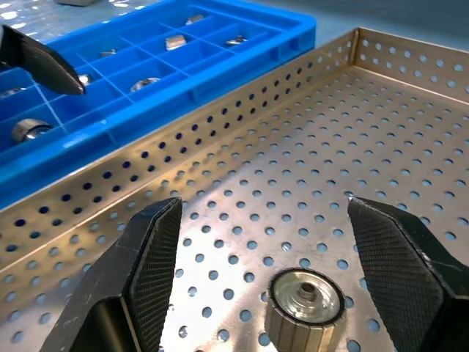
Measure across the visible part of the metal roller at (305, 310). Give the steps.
True span ≈ 3.6 cm
Edge pixels: (267, 310), (344, 310)
Span in the image = 344 − 267 = 77 px
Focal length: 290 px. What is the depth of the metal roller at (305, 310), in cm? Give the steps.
Distance = focal length × true span ÷ span in the image = 290 × 3.6 ÷ 77 = 13.6 cm
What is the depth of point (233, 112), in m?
0.250
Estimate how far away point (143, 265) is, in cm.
6.4
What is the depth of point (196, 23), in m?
0.373
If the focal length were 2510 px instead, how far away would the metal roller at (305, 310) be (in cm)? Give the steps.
Distance = focal length × true span ÷ span in the image = 2510 × 3.6 ÷ 77 = 117.4 cm
